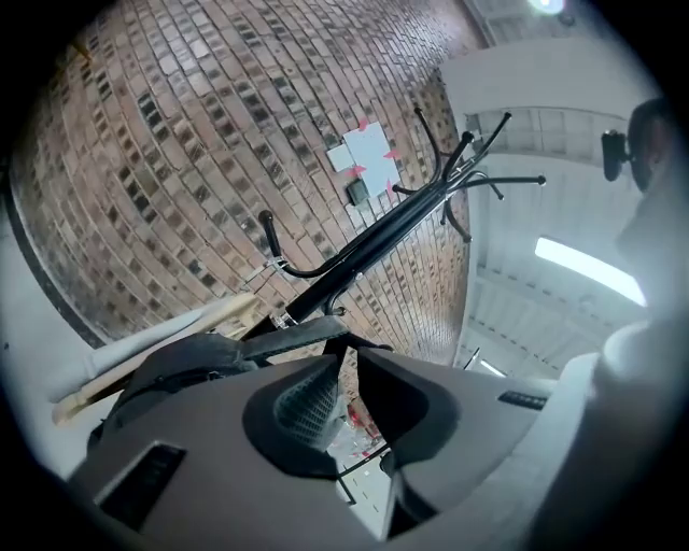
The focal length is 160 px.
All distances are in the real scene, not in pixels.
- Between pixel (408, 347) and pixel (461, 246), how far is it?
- 44.7 in.
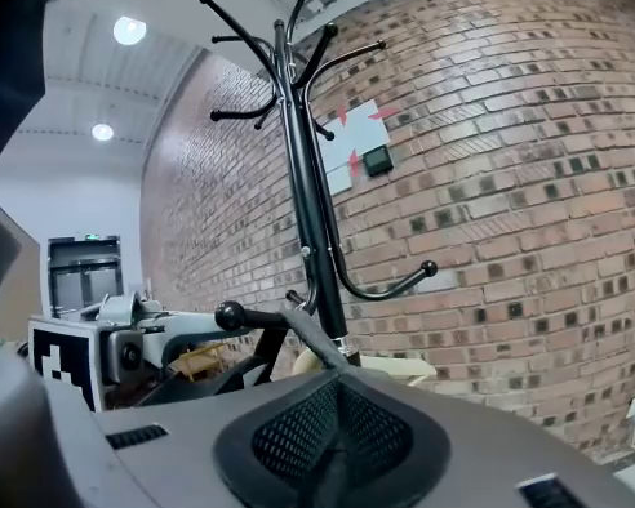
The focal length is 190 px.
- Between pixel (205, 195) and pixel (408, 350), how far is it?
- 65.7 in.
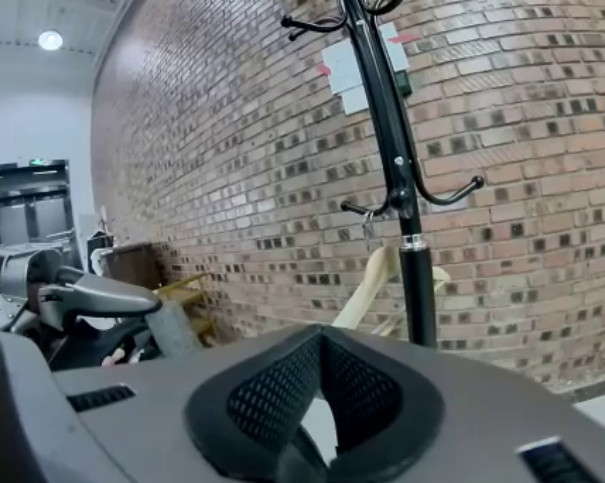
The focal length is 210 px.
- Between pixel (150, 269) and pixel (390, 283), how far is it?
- 68.4 in.
